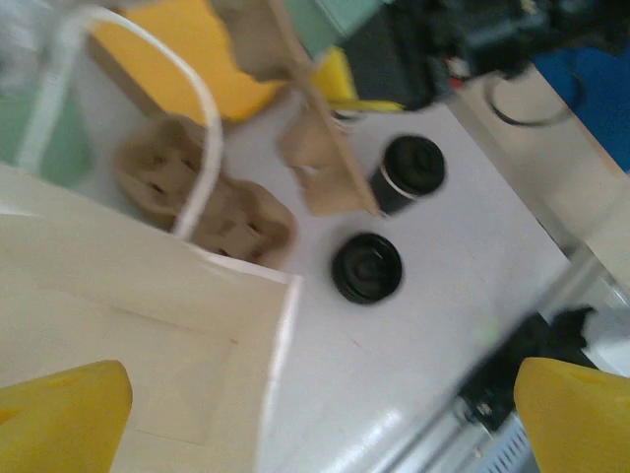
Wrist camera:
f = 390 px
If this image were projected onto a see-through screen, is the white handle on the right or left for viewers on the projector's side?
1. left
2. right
1.
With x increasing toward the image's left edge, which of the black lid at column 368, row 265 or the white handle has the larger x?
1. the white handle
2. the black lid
1.
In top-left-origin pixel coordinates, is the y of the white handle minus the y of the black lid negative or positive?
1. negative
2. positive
1.
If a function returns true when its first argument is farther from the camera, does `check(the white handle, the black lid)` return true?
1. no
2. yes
1.
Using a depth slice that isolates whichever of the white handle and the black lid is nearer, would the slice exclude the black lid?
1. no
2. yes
2.
